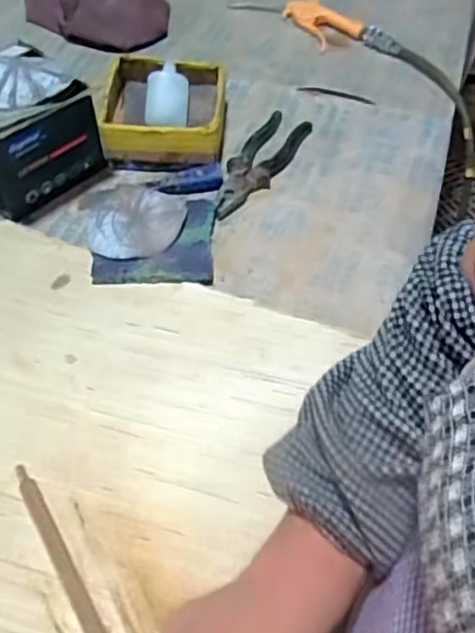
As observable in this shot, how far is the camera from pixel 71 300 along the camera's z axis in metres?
0.631

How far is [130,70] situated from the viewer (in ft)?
2.488

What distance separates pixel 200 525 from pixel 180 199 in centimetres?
33.3

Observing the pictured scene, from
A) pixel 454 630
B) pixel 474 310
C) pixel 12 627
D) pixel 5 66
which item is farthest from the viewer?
pixel 5 66

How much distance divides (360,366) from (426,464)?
114 mm

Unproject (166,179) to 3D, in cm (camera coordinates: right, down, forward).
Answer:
(-8.1, -15.5, 71.4)

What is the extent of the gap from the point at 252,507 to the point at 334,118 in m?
0.486

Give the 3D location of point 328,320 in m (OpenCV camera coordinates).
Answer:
(0.089, 0.003, 0.620)

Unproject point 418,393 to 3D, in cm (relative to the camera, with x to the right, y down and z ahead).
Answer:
(9.6, 4.0, 34.2)

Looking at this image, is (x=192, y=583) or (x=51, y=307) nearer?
(x=192, y=583)

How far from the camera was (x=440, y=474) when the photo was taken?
24.9cm

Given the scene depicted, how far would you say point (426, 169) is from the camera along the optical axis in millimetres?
728

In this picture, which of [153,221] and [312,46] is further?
[312,46]

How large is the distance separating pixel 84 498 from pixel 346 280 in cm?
31.2

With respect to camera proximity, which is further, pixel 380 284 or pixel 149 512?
pixel 380 284

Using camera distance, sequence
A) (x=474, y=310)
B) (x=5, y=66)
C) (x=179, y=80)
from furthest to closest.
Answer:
(x=179, y=80) > (x=5, y=66) > (x=474, y=310)

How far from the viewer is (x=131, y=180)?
72.7cm

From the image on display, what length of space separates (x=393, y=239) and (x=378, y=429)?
1.201 feet

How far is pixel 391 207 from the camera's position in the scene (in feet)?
2.301

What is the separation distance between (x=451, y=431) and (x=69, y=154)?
0.552m

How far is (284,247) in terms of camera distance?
67.3cm

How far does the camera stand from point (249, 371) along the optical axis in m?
0.587

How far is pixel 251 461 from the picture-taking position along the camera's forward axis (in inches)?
21.29
